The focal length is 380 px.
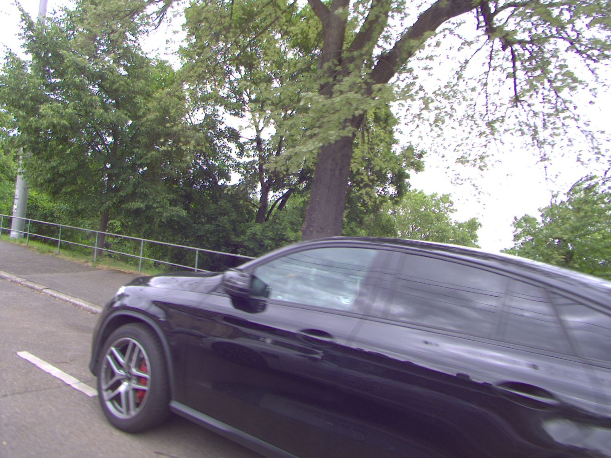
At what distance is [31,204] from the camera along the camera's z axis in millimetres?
17447

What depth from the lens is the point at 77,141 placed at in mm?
9613

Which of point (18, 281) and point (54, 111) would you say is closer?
point (18, 281)

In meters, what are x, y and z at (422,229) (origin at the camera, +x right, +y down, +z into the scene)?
(13.67, 0.11, 44.48)

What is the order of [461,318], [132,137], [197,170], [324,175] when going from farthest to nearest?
[197,170] > [132,137] > [324,175] > [461,318]

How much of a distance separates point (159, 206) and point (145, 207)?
1.59ft

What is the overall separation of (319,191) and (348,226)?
455 inches

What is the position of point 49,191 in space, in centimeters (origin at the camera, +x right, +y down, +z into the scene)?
(-756, -108, 1089)

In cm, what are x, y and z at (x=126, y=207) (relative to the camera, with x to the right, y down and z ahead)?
(-518, -62, 1077)

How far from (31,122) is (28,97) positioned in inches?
24.1

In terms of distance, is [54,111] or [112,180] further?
[112,180]

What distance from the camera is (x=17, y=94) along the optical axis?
970 centimetres

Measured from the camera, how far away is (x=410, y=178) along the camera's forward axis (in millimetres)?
18861

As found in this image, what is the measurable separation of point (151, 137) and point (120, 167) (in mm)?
1289

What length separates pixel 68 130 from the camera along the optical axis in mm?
9468

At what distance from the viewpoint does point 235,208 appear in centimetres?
1558

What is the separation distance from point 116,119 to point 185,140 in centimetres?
196

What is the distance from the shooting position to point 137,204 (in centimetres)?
1063

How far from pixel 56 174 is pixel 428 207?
130 feet

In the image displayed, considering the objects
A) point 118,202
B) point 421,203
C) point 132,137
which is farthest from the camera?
point 421,203

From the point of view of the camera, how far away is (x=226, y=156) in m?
18.2

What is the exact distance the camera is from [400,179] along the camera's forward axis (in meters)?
17.3

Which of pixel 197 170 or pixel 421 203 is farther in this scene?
pixel 421 203
